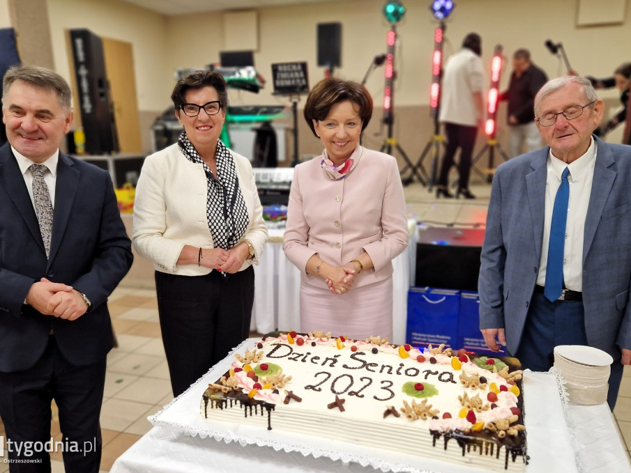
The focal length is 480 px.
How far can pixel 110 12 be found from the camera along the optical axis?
8566mm

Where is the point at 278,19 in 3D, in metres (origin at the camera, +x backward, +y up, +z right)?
(-9.33, 4.25, -0.72)

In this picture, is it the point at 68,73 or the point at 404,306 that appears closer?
the point at 404,306

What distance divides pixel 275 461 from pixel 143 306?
11.5ft

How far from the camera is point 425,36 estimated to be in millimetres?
8570

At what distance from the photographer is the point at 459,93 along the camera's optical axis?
5.79 m

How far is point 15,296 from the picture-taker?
4.18 feet

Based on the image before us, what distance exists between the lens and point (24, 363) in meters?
1.36

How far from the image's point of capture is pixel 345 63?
912 centimetres

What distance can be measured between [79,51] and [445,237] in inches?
212

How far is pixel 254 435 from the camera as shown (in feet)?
3.50

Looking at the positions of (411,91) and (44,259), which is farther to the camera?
(411,91)

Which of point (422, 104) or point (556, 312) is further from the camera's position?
point (422, 104)

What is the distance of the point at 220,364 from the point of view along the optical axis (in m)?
1.41

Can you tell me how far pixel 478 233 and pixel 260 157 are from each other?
3.01 meters

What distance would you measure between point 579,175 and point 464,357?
698 mm

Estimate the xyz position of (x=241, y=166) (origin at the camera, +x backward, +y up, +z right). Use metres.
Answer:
(-1.83, 0.27, -0.28)

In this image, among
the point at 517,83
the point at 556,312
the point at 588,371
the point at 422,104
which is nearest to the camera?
the point at 588,371

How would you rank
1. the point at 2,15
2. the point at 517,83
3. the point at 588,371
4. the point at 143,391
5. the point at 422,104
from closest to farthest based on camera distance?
the point at 588,371, the point at 143,391, the point at 2,15, the point at 517,83, the point at 422,104

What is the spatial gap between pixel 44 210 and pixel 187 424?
2.54ft

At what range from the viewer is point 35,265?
136 centimetres

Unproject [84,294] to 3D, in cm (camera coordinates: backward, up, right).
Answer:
(-140, -17, -68)

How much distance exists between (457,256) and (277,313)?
4.23 feet
